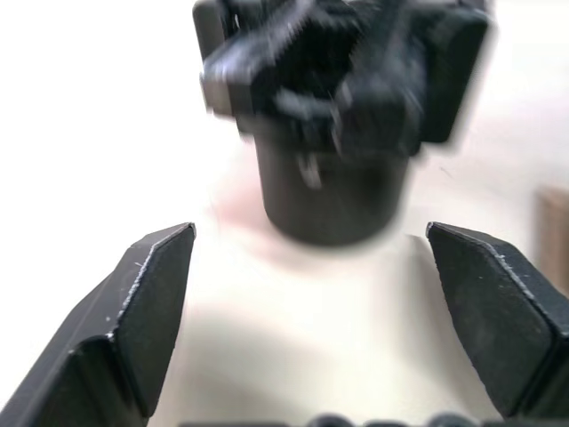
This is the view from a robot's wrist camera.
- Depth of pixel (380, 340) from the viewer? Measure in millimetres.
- 90 mm or so.
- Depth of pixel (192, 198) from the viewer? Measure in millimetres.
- 132 mm or so.
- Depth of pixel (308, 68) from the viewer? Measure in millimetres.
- 72 mm or so.
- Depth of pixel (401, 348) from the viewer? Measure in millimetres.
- 88 mm or so.
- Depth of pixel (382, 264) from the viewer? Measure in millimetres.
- 107 mm or so.
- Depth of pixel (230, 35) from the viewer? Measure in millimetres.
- 74 mm or so.
